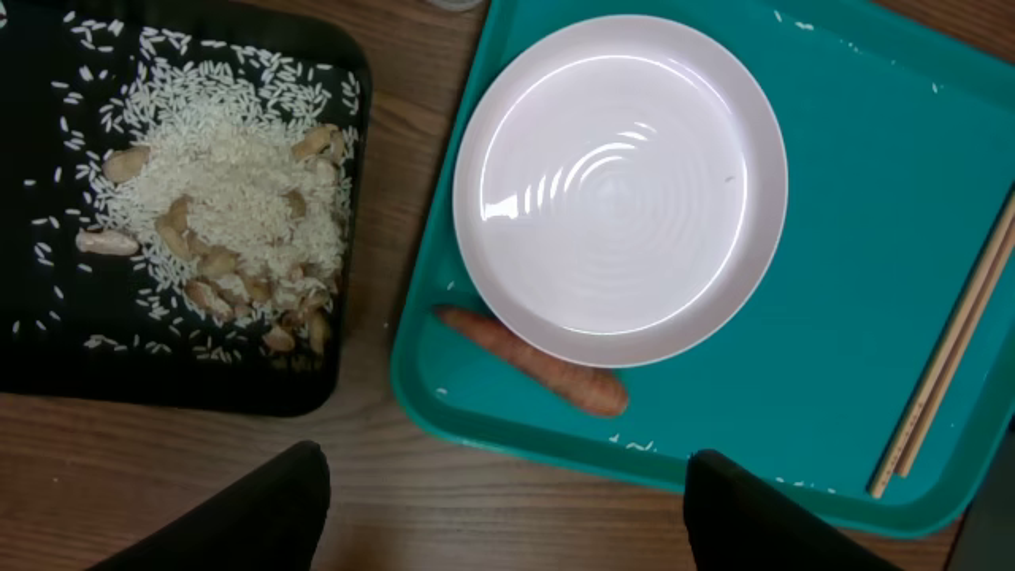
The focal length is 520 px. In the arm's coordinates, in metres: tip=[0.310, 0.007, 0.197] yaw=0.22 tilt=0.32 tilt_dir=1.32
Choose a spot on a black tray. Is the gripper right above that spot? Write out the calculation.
Black tray: at (279, 386)
Where the gripper would land: (454, 285)
Gap right in the image ≈ -0.096 m
Gap up in the image ≈ -0.054 m
Image right, in the arm's axes = (cos(yaw), sin(yaw)) = (cos(0.22), sin(0.22)) = (0.976, 0.218)
Image up, in the arm's axes = (-sin(yaw), cos(yaw)) = (-0.218, 0.976)
Move = gap right × image right + gap up × image up = -0.096 × (0.976, 0.218) + (-0.054) × (-0.218, 0.976) = (-0.082, -0.074) m
Target = tip + move = (0.310, 0.007) + (-0.082, -0.074) = (0.228, -0.067) m
Length of the move = √((-0.082)² + (-0.074)²) = 0.110 m
Lined up (within 0.02 m)? 0.110 ≥ 0.02, so no
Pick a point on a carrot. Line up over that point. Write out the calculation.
Carrot: at (587, 386)
Where the gripper would land: (454, 285)
Gap right in the image ≈ 0.073 m
Gap up in the image ≈ -0.054 m
Image right, in the arm's axes = (cos(yaw), sin(yaw)) = (cos(0.22), sin(0.22)) = (0.976, 0.218)
Image up, in the arm's axes = (-sin(yaw), cos(yaw)) = (-0.218, 0.976)
Move = gap right × image right + gap up × image up = 0.073 × (0.976, 0.218) + (-0.054) × (-0.218, 0.976) = (0.083, -0.037) m
Target = tip + move = (0.310, 0.007) + (0.083, -0.037) = (0.393, -0.030) m
Length of the move = √(0.083² + (-0.037)²) = 0.091 m
Lined up already (within 0.02 m)? 0.091 ≥ 0.02, so no
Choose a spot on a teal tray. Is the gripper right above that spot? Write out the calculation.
Teal tray: at (784, 395)
Where the gripper would land: (454, 285)
Gap right in the image ≈ 0.214 m
Gap up in the image ≈ -0.077 m
Image right, in the arm's axes = (cos(yaw), sin(yaw)) = (cos(0.22), sin(0.22)) = (0.976, 0.218)
Image up, in the arm's axes = (-sin(yaw), cos(yaw)) = (-0.218, 0.976)
Move = gap right × image right + gap up × image up = 0.214 × (0.976, 0.218) + (-0.077) × (-0.218, 0.976) = (0.226, -0.028) m
Target = tip + move = (0.310, 0.007) + (0.226, -0.028) = (0.536, -0.021) m
Length of the move = √(0.226² + (-0.028)²) = 0.228 m
Lined up (within 0.02 m)? 0.228 ≥ 0.02, so no
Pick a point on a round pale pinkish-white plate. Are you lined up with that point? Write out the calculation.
Round pale pinkish-white plate: at (622, 192)
Where the gripper would land: (454, 285)
Gap right in the image ≈ 0.095 m
Gap up in the image ≈ 0.053 m
Image right, in the arm's axes = (cos(yaw), sin(yaw)) = (cos(0.22), sin(0.22)) = (0.976, 0.218)
Image up, in the arm's axes = (-sin(yaw), cos(yaw)) = (-0.218, 0.976)
Move = gap right × image right + gap up × image up = 0.095 × (0.976, 0.218) + 0.053 × (-0.218, 0.976) = (0.081, 0.072) m
Target = tip + move = (0.310, 0.007) + (0.081, 0.072) = (0.391, 0.079) m
Length of the move = √(0.081² + 0.072²) = 0.108 m
Lined up (within 0.02 m)? 0.108 ≥ 0.02, so no
